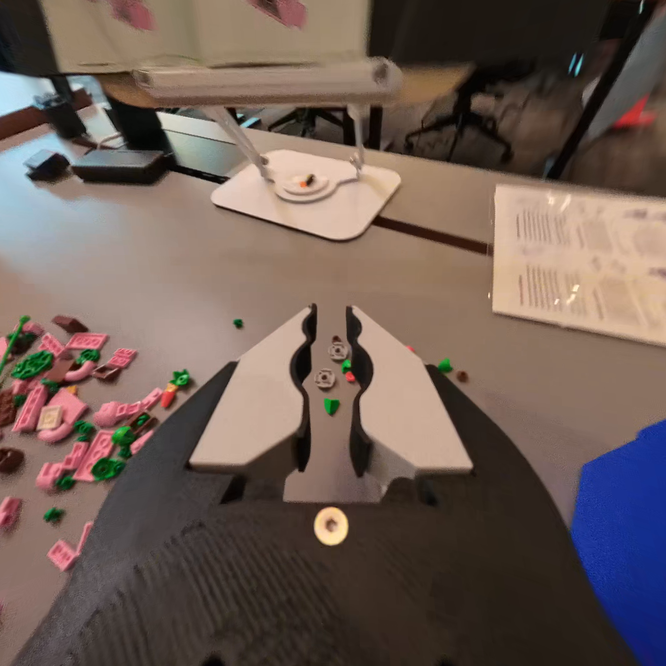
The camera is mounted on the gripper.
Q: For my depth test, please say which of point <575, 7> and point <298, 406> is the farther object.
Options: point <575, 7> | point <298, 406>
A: point <575, 7>
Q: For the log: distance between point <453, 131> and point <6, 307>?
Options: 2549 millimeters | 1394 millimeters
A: 2549 millimeters
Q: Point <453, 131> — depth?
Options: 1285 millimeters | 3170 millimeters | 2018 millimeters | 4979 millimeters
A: 2018 millimeters
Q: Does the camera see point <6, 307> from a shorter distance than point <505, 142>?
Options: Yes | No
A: Yes
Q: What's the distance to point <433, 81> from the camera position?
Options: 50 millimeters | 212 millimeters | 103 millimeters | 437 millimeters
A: 212 millimeters
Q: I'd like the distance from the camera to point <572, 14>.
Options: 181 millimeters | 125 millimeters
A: 181 millimeters
